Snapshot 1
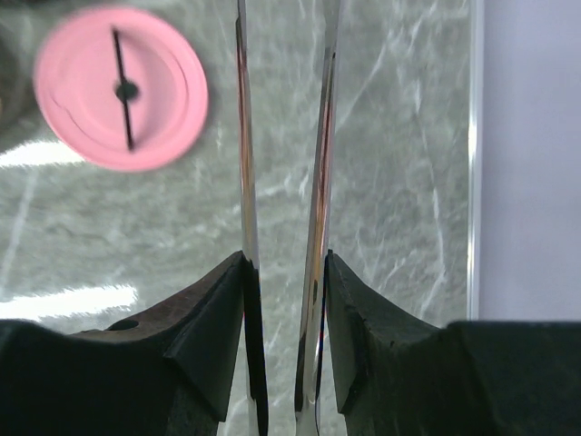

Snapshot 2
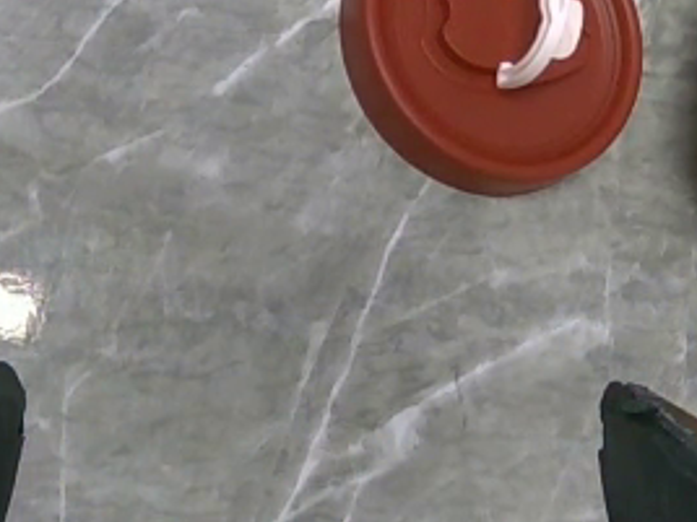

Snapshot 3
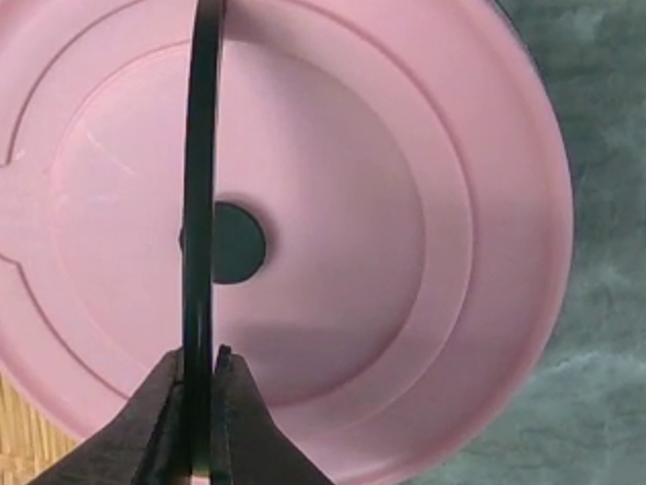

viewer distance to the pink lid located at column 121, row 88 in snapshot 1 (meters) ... 0.272
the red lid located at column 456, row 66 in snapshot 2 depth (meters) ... 0.360
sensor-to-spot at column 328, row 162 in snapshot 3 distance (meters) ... 0.151
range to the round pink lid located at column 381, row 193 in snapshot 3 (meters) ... 0.152
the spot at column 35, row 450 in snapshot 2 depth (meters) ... 0.306
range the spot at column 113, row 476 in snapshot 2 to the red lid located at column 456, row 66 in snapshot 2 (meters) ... 0.181
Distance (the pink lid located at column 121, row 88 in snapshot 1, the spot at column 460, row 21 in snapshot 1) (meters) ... 0.324
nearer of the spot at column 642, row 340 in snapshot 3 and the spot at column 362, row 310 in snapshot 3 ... spot at column 362, row 310 in snapshot 3
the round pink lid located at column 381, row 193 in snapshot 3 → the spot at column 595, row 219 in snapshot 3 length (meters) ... 0.100
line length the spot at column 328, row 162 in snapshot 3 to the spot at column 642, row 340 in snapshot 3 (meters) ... 0.128
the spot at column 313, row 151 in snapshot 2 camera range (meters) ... 0.352
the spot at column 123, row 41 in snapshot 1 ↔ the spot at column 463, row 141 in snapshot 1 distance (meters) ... 0.326
